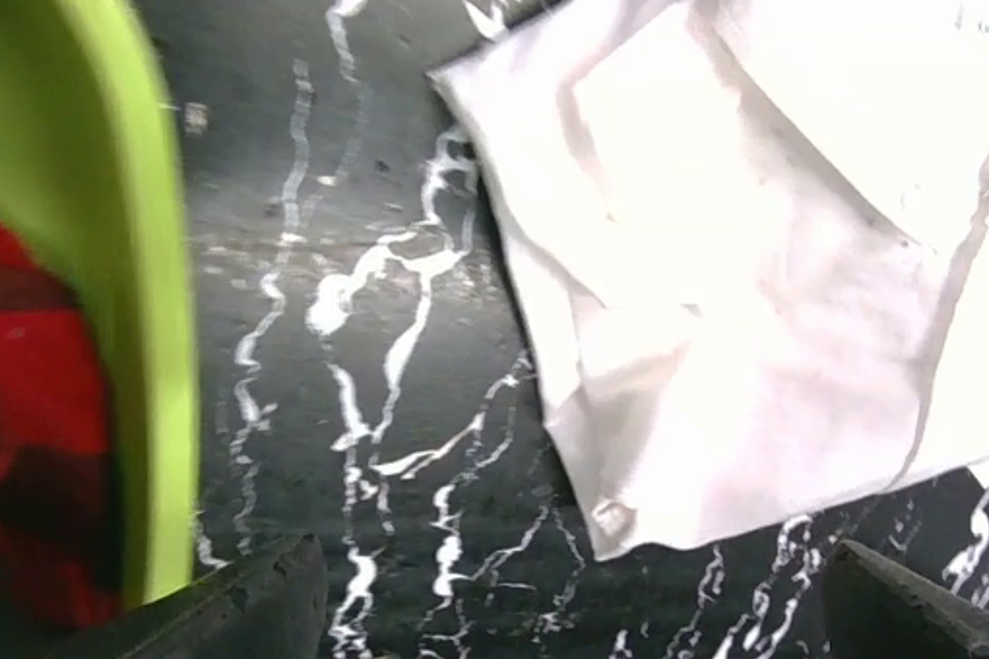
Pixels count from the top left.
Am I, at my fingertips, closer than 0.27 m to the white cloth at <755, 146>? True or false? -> true
